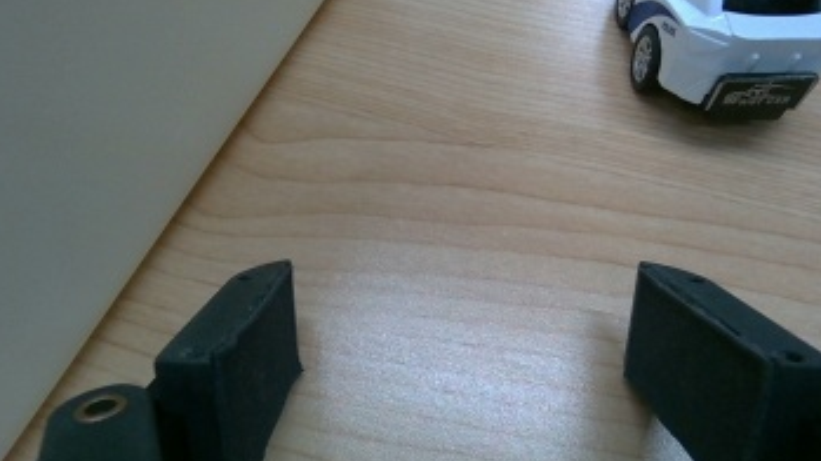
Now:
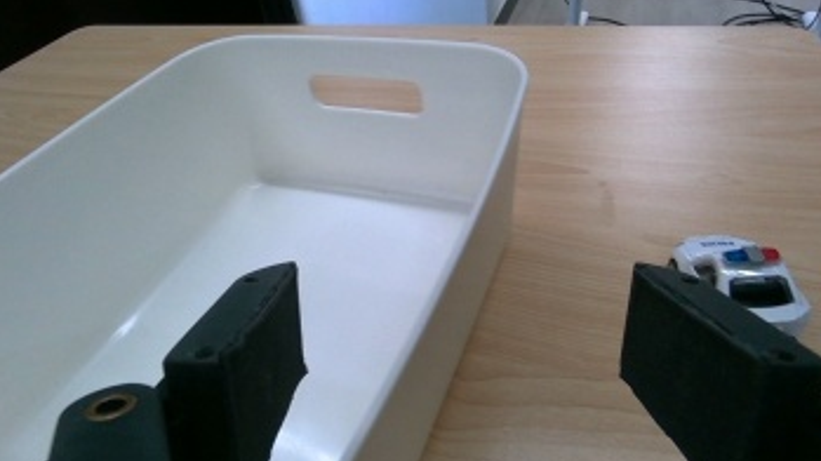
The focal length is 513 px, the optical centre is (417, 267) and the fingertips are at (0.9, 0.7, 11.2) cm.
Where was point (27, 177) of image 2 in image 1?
out of view
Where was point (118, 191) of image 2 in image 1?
out of view
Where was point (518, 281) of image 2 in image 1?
[380, 0]
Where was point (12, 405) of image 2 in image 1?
out of view
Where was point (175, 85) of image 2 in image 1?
out of view
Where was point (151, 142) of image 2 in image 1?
out of view
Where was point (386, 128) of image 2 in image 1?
out of view
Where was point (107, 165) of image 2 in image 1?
out of view
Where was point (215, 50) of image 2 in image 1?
out of view
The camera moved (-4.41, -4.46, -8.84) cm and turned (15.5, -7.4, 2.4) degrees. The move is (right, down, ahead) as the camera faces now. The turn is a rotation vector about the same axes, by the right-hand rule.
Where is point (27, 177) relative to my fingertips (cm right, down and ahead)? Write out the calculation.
Match in image 1: out of view, so can't triangulate
Depth by eye ≈ 22.6 cm
Right of the camera ≈ -17.4 cm
Down from the camera ≈ -4.0 cm
From the fingertips = (right, down, depth) - fingertips = (-17.4, -4.0, 22.6) - (0.9, 0.7, 11.2) = (-18.3, -4.7, 11.4) cm
Between the fingers? no
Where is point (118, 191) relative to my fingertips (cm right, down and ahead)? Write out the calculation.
Match in image 1: out of view, so can't triangulate
Depth by eye ≈ 26.6 cm
Right of the camera = (x - centre x) × depth / focal length = (118 - 417) × 26.6 / 513 = -15.5 cm
Down from the camera = (y - centre y) × depth / focal length = (191 - 267) × 26.6 / 513 = -3.9 cm
From the fingertips = (right, down, depth) - fingertips = (-15.5, -3.9, 26.6) - (0.9, 0.7, 11.2) = (-16.4, -4.6, 15.4) cm
Between the fingers? no
